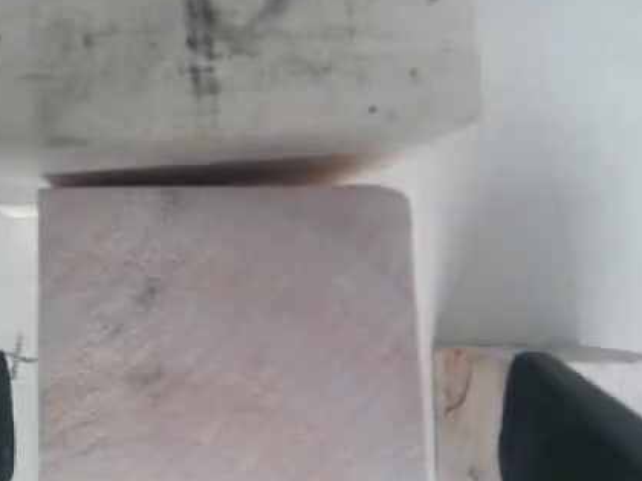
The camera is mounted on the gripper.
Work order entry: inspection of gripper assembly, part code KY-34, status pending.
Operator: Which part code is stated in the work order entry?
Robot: The part code stated in the work order entry is KY-34.
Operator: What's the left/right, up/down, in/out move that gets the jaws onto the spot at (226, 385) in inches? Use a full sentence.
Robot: The arm brings its fingertips to the spot at (226, 385) by translating the gripper 0.1 inches left, 0.3 inches up and 0.4 inches back.
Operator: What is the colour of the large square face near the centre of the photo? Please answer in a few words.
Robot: Pale pinkish beige
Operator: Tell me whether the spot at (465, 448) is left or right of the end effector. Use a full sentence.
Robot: Measured against the claw, the spot at (465, 448) lies right.
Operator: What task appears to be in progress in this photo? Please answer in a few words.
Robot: Handling or arranging blocks
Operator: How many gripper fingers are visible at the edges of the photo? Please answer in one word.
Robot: Two
